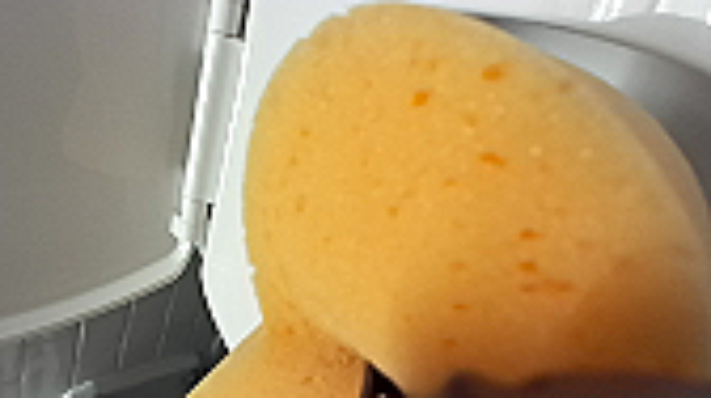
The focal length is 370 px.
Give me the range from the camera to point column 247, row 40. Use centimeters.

About 26.9 cm.

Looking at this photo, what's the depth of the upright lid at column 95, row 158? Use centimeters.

Estimated at 28.2 cm.

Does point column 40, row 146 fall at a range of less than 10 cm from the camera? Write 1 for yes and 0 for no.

0

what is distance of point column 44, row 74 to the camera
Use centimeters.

The camera is 24.8 cm from point column 44, row 74.

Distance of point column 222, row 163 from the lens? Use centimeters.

30.2 cm, roughly.

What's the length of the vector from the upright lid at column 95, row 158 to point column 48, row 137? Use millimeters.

My estimate is 31 mm.

